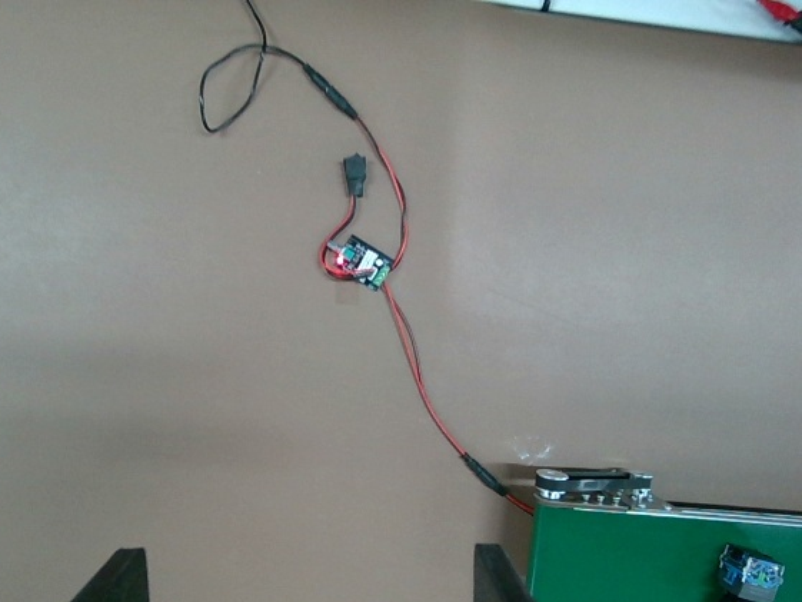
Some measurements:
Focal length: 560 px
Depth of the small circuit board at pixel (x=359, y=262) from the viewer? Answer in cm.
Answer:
53.2
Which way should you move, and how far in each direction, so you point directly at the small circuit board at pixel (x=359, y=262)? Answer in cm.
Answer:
2.0 right / 11.3 up
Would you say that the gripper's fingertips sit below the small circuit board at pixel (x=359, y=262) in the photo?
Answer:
yes
